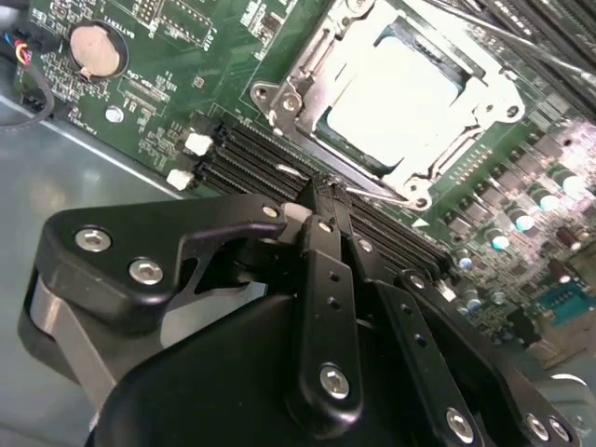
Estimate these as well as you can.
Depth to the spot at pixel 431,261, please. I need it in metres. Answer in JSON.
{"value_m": 0.202}

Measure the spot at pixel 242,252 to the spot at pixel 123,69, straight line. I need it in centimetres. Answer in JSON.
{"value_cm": 10.8}

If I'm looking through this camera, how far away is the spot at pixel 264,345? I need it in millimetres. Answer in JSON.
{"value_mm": 72}

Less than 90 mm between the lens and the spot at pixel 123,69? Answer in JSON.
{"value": false}

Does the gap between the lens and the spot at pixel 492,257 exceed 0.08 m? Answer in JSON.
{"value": true}

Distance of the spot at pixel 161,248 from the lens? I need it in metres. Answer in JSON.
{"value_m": 0.077}

